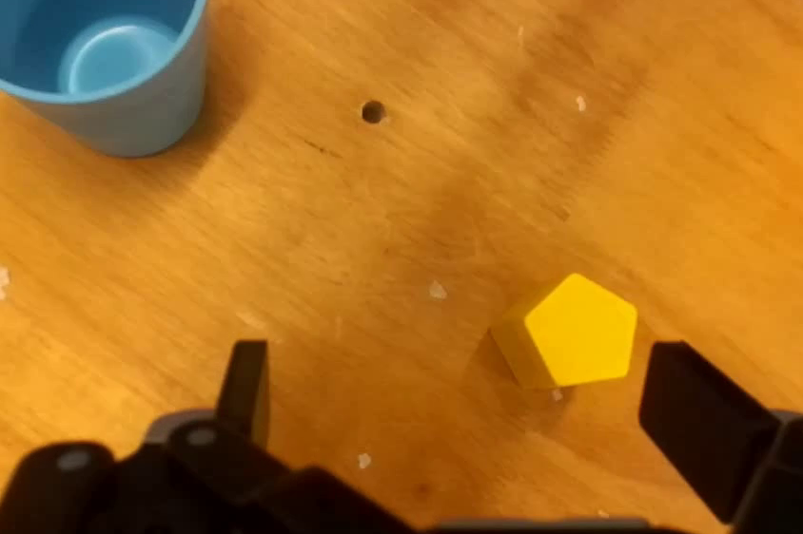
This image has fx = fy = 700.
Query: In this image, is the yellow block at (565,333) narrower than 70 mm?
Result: yes
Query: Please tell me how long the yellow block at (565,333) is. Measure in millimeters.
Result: 50 mm
